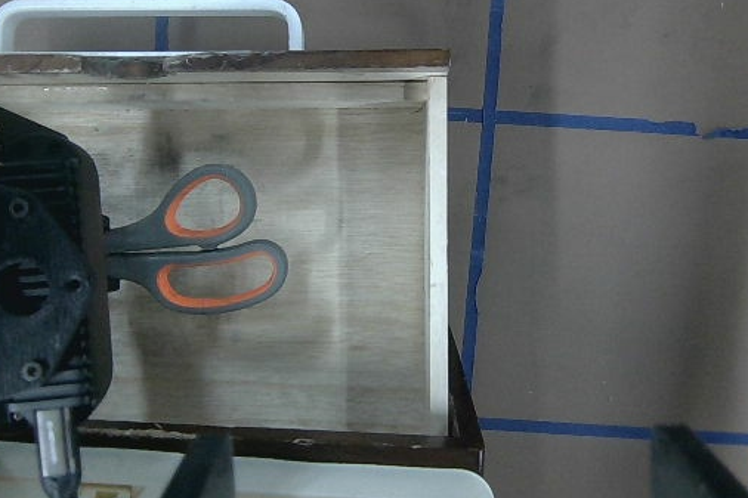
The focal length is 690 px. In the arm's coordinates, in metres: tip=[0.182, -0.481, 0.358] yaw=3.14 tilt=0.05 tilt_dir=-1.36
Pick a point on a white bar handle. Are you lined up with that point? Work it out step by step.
White bar handle: at (14, 14)
Where the gripper would land: (412, 266)
Offset right in the picture ≈ -0.211 m
Offset up in the picture ≈ 0.146 m
Picture right, in the arm's axes = (cos(yaw), sin(yaw)) = (cos(3.14), sin(3.14)) = (-1.000, 0.002)
Picture up, in the arm's axes = (-sin(yaw), cos(yaw)) = (-0.002, -1.000)
Move = offset right · picture right + offset up · picture up = -0.211 · (-1.000, 0.002) + 0.146 · (-0.002, -1.000) = (0.211, -0.146) m
Target = tip + move = (0.182, -0.481) + (0.211, -0.146) = (0.393, -0.627) m
Length of the move = √(0.211² + (-0.146)²) = 0.257 m
Lined up (within 0.02 m)? 0.257 ≥ 0.02, so no
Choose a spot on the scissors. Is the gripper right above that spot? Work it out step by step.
Scissors: at (135, 257)
Where the gripper would land: (412, 266)
Offset right in the picture ≈ -0.142 m
Offset up in the picture ≈ 0.017 m
Picture right, in the arm's axes = (cos(yaw), sin(yaw)) = (cos(3.14), sin(3.14)) = (-1.000, 0.002)
Picture up, in the arm's axes = (-sin(yaw), cos(yaw)) = (-0.002, -1.000)
Move = offset right · picture right + offset up · picture up = -0.142 · (-1.000, 0.002) + 0.017 · (-0.002, -1.000) = (0.142, -0.017) m
Target = tip + move = (0.182, -0.481) + (0.142, -0.017) = (0.324, -0.498) m
Length of the move = √(0.142² + (-0.017)²) = 0.143 m
Lined up (within 0.02 m)? 0.143 ≥ 0.02, so no
